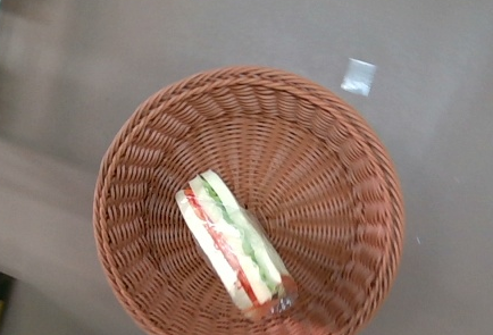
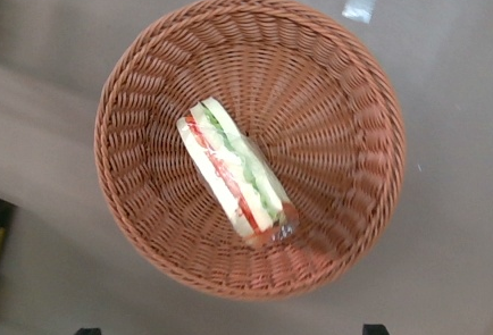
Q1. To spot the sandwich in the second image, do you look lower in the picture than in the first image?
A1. no

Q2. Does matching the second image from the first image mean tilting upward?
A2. no

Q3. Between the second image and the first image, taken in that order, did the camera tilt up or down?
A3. up

